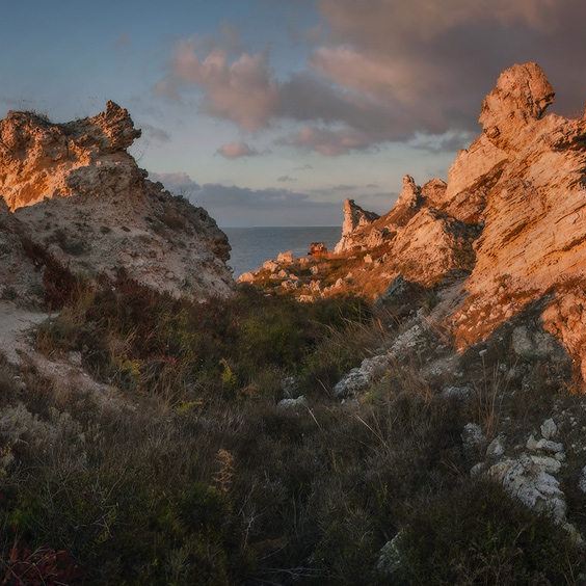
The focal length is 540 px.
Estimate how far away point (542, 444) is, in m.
5.344
